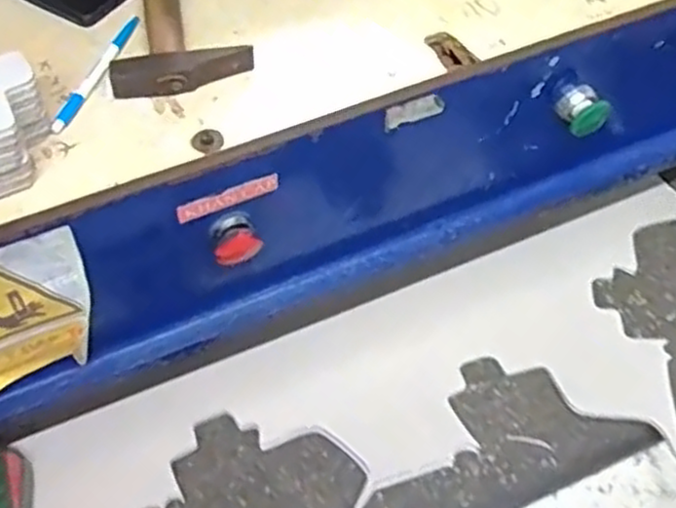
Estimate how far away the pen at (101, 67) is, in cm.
60.0
